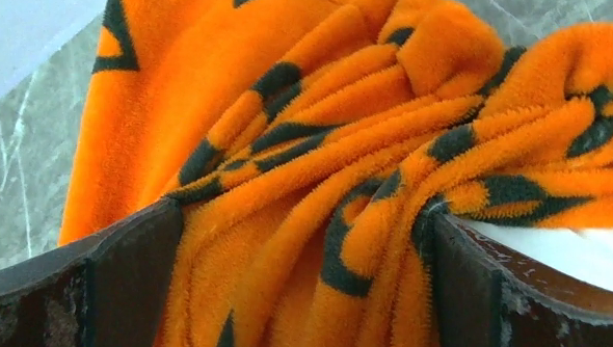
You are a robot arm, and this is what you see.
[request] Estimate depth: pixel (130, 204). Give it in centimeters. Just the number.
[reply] 16.0
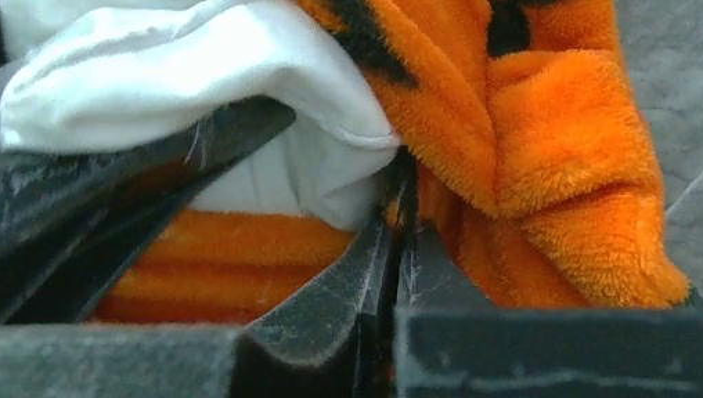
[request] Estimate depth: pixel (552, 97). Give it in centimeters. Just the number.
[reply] 12.1
